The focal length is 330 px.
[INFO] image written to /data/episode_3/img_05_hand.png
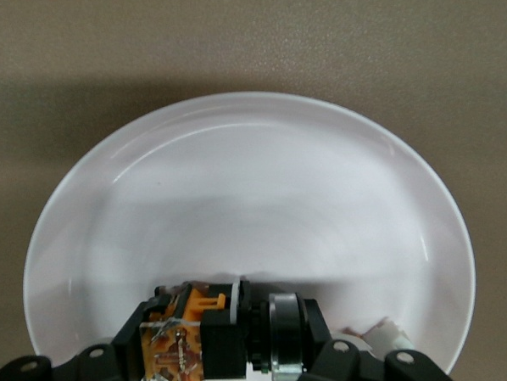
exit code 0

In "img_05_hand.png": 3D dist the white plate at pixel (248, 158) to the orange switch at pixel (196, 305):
62 mm
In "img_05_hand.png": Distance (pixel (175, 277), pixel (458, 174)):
132 mm
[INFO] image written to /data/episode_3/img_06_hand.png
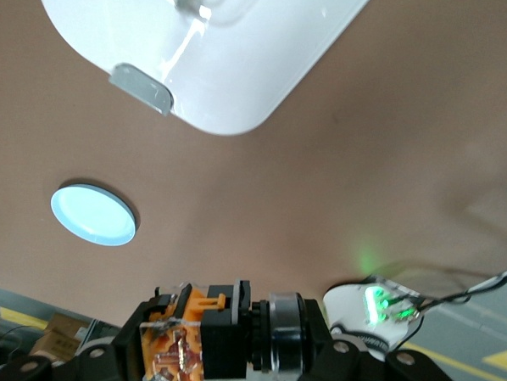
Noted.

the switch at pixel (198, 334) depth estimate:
124 mm
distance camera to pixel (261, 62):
304 mm
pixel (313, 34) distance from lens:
283 mm
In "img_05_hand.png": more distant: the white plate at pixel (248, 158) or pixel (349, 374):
The white plate at pixel (248, 158)
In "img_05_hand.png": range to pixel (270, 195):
137 mm
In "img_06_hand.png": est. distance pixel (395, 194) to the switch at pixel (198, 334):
536 mm
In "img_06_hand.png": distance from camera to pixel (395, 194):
583 mm
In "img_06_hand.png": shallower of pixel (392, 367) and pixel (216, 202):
Pixel (392, 367)
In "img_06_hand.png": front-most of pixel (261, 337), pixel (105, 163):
Pixel (261, 337)
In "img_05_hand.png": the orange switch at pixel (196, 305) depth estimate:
130 mm
